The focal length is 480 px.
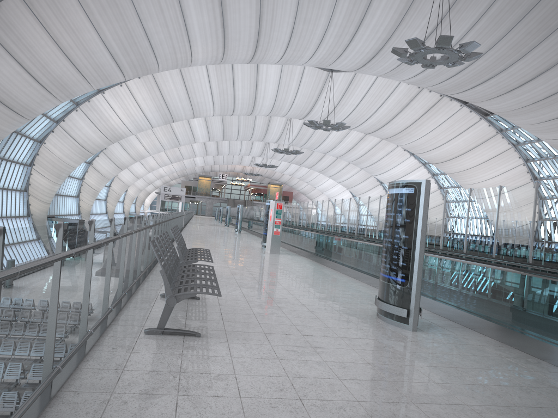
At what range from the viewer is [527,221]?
7.98 m

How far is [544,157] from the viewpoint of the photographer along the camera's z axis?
44.0 m

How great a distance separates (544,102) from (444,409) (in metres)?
33.5

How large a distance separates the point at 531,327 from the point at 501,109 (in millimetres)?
33473

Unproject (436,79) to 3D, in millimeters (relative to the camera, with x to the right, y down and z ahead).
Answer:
(10671, -8785, 32801)

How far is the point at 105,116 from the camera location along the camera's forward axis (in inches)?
1657

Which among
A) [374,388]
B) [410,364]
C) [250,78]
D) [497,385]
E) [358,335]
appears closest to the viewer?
[374,388]

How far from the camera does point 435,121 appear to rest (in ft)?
151

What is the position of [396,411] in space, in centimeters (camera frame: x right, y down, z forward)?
(80, 137, 327)

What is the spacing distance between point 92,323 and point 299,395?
2.25 metres

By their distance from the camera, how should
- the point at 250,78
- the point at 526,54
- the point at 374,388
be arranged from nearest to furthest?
the point at 374,388, the point at 526,54, the point at 250,78

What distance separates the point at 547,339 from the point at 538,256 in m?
2.79

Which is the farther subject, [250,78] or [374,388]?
[250,78]

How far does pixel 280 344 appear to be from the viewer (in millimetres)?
4736

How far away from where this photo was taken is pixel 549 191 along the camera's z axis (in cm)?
755

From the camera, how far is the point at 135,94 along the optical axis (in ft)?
135

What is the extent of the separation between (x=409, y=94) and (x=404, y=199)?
40013 mm

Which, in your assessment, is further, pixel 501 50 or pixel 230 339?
pixel 501 50

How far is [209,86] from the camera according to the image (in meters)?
42.5

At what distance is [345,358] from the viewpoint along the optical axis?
14.6 feet

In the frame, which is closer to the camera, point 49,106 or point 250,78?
point 49,106

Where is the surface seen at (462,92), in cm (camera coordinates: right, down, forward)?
(1298, -821, 3411)

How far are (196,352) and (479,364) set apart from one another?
2.71 metres
